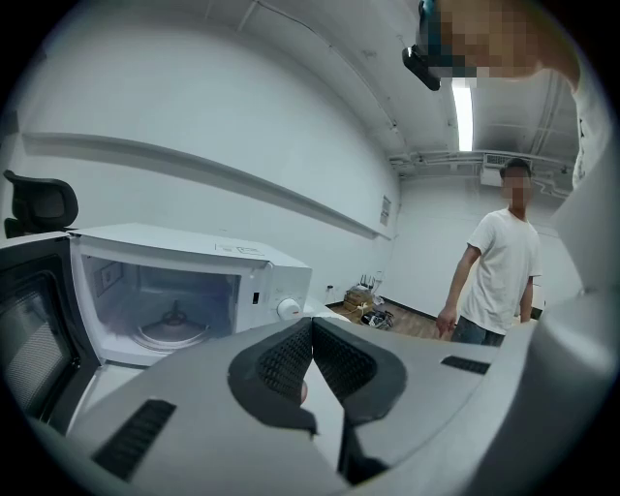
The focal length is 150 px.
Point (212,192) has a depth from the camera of 104.3 cm.
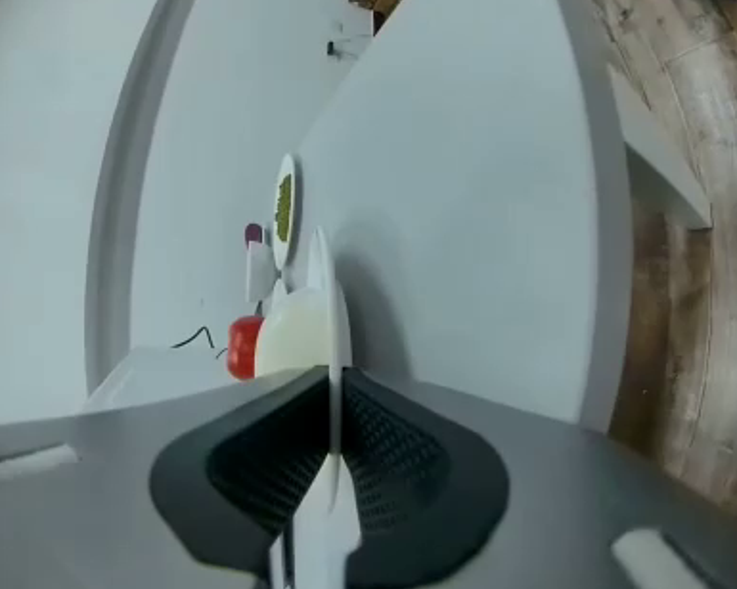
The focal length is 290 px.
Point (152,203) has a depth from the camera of 110.7 cm.
